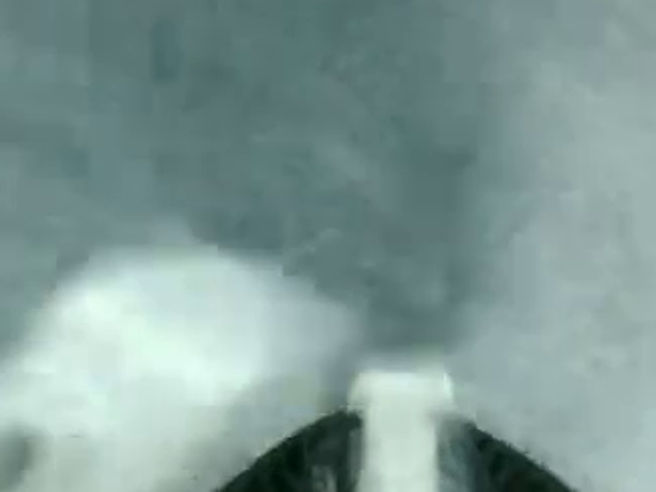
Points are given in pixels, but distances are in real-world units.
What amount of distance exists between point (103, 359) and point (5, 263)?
0.060ft

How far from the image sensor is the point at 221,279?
0.415ft

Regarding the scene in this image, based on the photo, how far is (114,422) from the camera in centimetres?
13.6

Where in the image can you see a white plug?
(396, 488)

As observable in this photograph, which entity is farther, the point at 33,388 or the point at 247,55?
the point at 33,388

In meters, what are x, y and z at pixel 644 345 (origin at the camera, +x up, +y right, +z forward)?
(-0.014, 0.044, 0.121)

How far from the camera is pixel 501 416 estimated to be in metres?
0.128

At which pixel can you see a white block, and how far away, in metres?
(122, 398), 0.135 metres

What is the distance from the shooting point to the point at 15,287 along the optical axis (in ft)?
0.430

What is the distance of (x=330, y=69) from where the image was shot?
11.4 cm

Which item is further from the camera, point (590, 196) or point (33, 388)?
point (33, 388)

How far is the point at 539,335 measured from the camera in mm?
123

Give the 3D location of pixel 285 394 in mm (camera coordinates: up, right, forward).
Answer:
(-21, -6, 131)

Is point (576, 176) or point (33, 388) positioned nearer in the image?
point (576, 176)

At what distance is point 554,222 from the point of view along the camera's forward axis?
11.7cm

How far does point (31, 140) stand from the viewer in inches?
4.86

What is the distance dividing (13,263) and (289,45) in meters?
0.048

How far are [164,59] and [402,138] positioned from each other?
30 millimetres

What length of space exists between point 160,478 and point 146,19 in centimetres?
6.6
